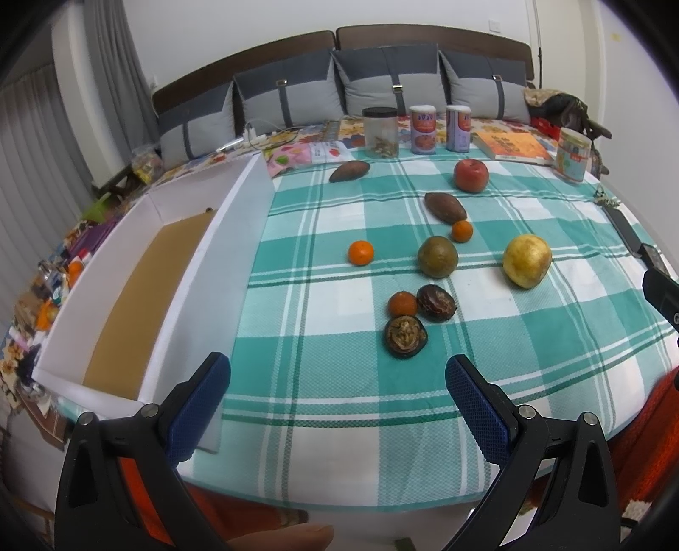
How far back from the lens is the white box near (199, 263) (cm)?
I'd say 23.1 centimeters.
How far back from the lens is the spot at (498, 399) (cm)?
I'd say 7.0 centimeters.
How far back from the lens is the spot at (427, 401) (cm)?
I'd say 20.4 centimeters.
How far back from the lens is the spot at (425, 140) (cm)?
I'd say 52.8 centimeters.
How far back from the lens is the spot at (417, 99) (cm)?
I'd say 107.5 centimeters.
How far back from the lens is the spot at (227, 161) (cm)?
I'd say 45.0 centimeters.
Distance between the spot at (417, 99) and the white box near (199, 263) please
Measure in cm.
Looks like 137.0 centimeters.
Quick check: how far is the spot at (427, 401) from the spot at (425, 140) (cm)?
Roughly 55.8 centimeters in a straight line.
